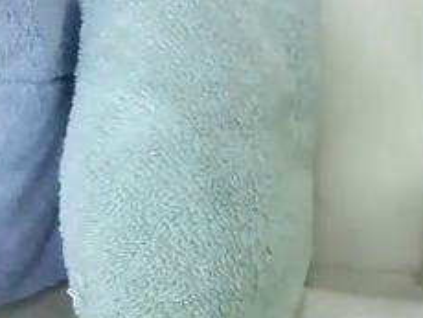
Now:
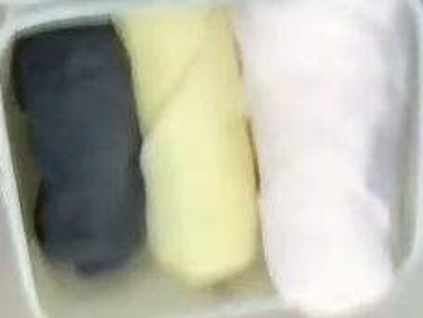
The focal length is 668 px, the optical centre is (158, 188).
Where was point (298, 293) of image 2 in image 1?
out of view
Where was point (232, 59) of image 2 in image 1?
out of view
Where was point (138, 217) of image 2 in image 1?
out of view
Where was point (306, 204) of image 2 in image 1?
out of view
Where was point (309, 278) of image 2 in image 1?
out of view
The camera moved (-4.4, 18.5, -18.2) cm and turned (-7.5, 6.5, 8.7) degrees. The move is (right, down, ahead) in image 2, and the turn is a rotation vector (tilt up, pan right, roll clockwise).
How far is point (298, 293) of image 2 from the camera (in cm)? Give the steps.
Match in image 1: out of view, so can't triangulate
Depth: about 43.5 cm
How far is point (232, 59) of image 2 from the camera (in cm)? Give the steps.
Match in image 1: out of view, so can't triangulate
Depth: about 45.7 cm
